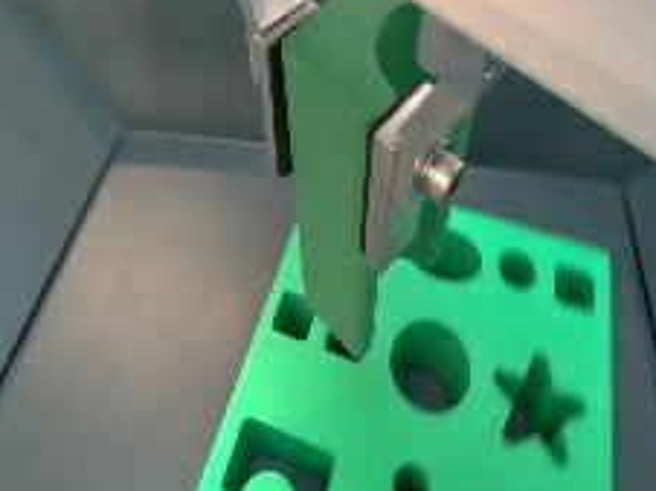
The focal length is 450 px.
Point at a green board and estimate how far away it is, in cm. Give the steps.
Pixel: (457, 472)
Edge pixels: (219, 437), (611, 437)
Apparent size = 611 - 219 = 392 px
Actual size ~ 24.0 cm
Depth = focal length * actual size / apparent size = 450 * 24.0 / 392 = 27.6 cm
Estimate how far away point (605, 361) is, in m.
0.29
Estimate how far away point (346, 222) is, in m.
0.14
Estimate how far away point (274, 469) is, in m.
0.32
